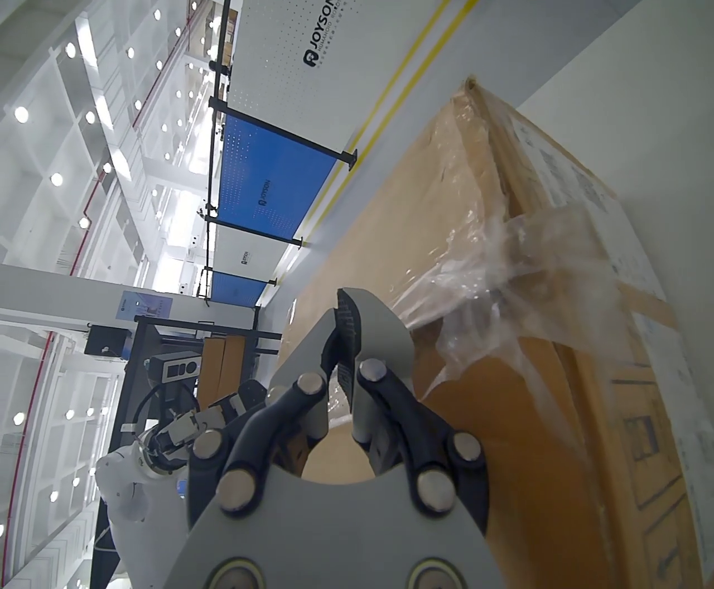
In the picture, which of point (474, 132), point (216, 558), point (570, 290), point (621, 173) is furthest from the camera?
point (621, 173)

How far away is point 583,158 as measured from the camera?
8.11 inches

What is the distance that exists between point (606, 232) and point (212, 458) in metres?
0.170

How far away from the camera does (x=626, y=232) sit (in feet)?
0.430

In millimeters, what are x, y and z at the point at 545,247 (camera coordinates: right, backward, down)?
(58, -73, -14)

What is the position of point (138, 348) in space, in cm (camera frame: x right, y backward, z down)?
(-62.0, -81.8, 16.3)

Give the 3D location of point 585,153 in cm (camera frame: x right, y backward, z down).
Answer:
(20.8, -20.5, -12.1)

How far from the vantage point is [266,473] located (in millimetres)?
60

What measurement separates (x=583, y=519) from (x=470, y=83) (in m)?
0.149

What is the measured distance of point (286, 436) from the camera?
73 mm

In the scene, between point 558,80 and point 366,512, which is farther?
point 558,80

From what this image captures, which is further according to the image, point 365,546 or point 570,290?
point 570,290

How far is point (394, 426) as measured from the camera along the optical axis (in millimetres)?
70

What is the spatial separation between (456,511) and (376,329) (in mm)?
53

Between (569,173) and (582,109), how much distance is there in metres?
0.178

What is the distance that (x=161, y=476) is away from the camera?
349 millimetres

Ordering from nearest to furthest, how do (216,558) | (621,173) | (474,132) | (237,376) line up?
(216,558) → (474,132) → (621,173) → (237,376)

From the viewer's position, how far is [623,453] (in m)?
0.063

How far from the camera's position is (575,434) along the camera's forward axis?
0.062 meters

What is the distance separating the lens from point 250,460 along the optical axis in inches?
2.42

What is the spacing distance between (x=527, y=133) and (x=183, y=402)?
47.7 centimetres

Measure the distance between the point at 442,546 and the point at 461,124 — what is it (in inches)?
5.22
